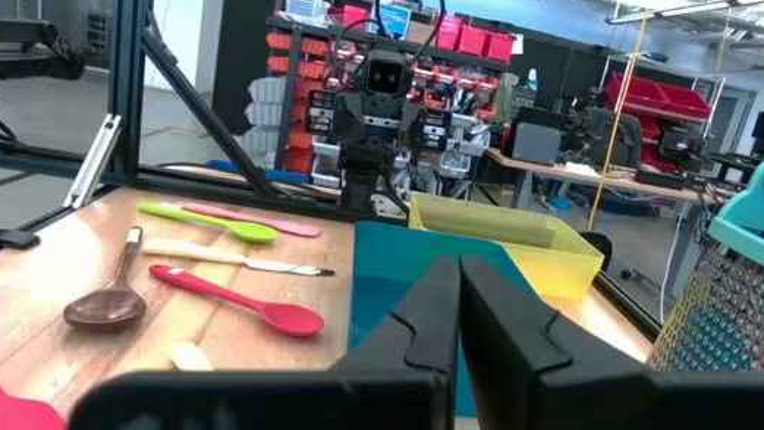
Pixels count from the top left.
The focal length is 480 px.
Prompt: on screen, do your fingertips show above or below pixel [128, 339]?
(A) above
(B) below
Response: A

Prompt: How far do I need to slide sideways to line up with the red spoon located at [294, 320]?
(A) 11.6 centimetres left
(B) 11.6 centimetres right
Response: A

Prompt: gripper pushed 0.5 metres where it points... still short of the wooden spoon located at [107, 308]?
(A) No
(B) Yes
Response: A

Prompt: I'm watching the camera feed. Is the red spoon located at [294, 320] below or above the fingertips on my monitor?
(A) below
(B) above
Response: A

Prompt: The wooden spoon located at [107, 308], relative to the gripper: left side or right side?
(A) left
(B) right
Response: A

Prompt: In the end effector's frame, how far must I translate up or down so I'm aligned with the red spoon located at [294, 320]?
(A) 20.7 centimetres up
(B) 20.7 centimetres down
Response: B

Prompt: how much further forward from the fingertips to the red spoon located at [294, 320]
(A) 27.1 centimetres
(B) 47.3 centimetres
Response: A

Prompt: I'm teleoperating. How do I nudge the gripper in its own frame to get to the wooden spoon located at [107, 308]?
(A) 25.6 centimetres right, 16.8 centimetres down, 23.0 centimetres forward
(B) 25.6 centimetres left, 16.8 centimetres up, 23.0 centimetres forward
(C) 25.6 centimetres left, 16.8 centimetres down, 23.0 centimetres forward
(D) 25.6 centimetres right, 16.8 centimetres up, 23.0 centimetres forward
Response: C

